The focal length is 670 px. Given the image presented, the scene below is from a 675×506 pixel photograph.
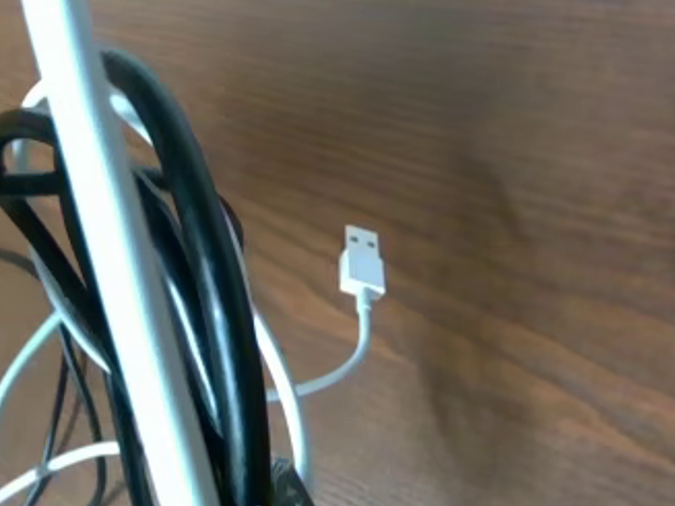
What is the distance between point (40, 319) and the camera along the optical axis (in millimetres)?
372

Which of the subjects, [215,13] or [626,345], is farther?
[215,13]

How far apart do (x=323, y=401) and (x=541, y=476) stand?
9.1 cm

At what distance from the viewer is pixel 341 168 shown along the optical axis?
34.4 centimetres

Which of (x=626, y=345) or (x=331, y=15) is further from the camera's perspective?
(x=331, y=15)

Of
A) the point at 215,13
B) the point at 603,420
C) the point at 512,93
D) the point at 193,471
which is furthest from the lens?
the point at 215,13

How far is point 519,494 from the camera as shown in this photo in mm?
260

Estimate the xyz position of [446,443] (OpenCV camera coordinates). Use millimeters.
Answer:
(42, 76, 275)

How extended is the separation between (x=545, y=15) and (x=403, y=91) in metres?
0.07

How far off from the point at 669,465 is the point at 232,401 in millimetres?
221

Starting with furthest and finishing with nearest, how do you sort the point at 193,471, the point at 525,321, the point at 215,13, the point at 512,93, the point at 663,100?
the point at 215,13 → the point at 512,93 → the point at 663,100 → the point at 525,321 → the point at 193,471

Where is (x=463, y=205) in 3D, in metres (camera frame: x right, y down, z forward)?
(0.054, -0.021, 0.315)

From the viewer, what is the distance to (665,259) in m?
0.28

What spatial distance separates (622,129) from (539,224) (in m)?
0.05

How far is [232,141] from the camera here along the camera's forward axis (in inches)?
14.80

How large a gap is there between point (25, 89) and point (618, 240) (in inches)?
15.56

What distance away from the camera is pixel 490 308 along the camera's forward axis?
292 millimetres

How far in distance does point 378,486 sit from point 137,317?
23.0 cm

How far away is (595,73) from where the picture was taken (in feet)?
1.05

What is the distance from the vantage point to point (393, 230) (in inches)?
12.66

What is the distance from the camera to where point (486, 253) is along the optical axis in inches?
11.91

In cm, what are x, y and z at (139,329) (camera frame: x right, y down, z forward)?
(-2.0, 0.8, 6.7)

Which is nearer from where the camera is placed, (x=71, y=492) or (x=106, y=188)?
(x=106, y=188)
